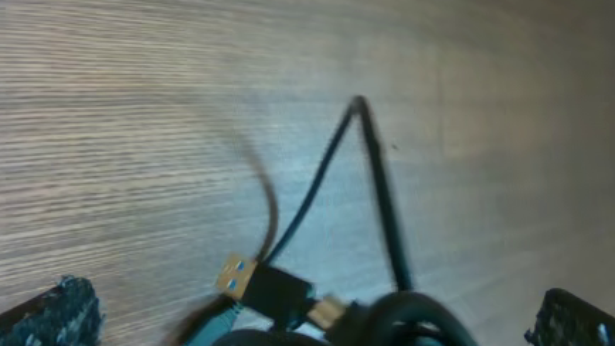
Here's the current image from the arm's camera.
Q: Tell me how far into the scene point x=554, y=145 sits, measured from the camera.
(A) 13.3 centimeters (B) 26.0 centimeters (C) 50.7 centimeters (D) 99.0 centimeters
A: (C)
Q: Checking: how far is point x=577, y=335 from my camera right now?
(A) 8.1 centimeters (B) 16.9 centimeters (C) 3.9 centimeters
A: (A)
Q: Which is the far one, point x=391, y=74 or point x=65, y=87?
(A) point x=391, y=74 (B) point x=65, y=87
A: (A)
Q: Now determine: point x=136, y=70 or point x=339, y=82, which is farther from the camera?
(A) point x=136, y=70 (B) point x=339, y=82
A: (B)
